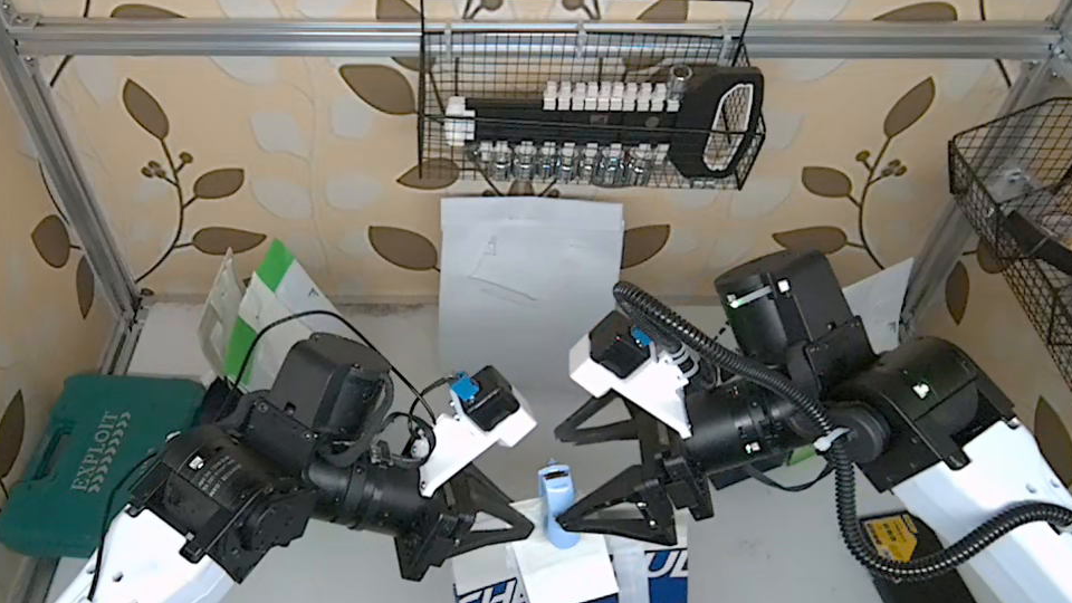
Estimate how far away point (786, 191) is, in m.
1.113
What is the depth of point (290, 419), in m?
0.507
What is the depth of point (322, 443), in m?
0.505
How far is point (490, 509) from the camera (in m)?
0.582
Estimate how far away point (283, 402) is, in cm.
50.9
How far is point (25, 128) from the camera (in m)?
1.016
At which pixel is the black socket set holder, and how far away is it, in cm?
(701, 123), 85.6 cm
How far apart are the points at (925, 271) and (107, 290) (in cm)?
120.0
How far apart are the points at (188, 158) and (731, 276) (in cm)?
80.4
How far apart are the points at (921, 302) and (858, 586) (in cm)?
50.8
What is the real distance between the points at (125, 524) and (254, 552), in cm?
7.2
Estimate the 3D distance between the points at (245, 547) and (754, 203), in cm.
90.5
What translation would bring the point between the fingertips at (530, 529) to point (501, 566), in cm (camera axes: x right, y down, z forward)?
-2.1, 3.1, 1.6
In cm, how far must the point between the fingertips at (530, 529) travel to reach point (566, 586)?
6.4
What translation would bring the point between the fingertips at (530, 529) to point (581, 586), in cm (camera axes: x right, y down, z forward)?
4.1, 4.9, 2.3
